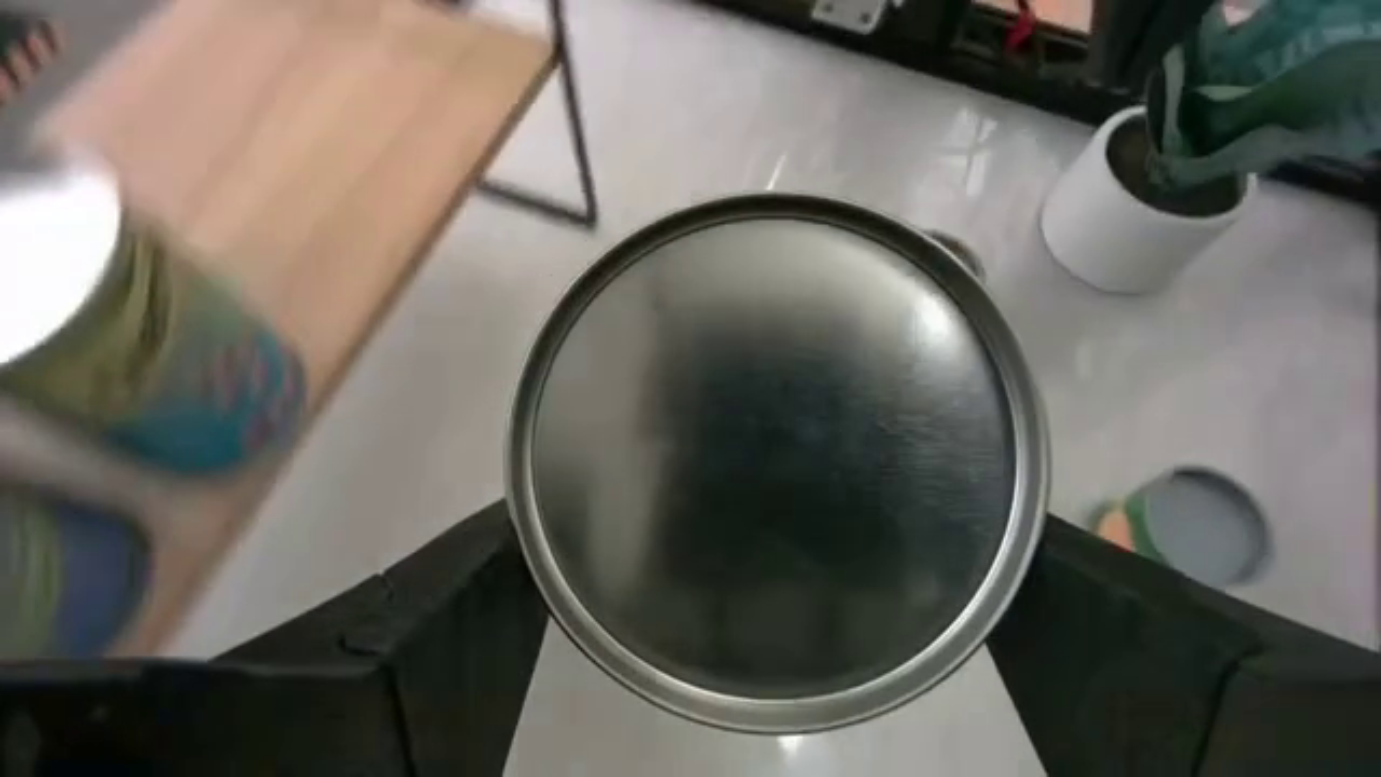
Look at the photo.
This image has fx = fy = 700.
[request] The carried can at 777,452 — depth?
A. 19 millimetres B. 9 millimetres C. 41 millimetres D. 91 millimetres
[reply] D.
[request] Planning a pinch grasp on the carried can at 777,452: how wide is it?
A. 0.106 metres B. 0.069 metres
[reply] B.
